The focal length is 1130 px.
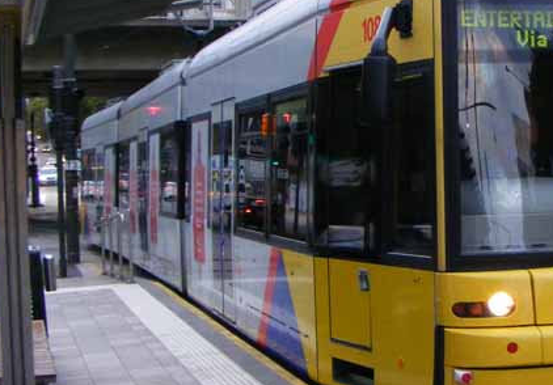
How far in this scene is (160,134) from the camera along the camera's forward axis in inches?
681

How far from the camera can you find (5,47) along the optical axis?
642 centimetres

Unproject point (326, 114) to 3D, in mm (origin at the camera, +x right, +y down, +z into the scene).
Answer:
(387, -598, 8659)

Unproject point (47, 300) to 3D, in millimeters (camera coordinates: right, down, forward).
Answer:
(-3249, 1536, 16314)

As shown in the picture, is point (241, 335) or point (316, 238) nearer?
point (316, 238)

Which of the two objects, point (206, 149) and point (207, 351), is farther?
point (206, 149)

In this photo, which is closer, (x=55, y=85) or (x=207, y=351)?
(x=207, y=351)

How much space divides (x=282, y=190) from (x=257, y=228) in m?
1.04

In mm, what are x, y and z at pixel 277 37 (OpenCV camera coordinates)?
(6, -1410, 10246)

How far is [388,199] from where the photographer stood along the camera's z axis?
7612 millimetres

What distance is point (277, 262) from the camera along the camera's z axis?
9.97 metres

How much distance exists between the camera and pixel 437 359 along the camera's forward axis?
277 inches

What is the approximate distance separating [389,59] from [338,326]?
7.67 ft

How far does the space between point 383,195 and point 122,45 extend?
110ft

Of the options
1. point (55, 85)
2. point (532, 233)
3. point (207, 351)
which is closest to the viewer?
point (532, 233)

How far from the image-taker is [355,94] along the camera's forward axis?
8.23 meters

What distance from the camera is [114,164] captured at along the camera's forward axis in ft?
78.0

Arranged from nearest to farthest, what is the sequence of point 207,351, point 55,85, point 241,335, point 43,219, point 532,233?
point 532,233, point 207,351, point 241,335, point 55,85, point 43,219

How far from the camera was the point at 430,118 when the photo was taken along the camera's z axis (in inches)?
284

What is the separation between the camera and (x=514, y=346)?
22.4ft

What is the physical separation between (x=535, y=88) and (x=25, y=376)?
3.64 metres

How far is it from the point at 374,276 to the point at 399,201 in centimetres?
60

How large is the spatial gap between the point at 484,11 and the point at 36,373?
372 centimetres
